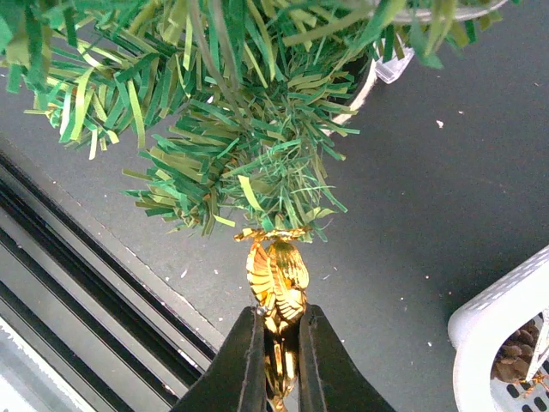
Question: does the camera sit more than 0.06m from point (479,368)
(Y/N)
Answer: Y

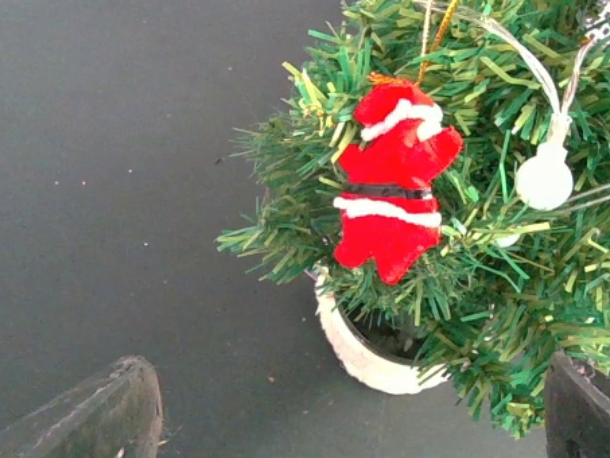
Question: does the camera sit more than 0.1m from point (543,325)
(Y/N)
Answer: Y

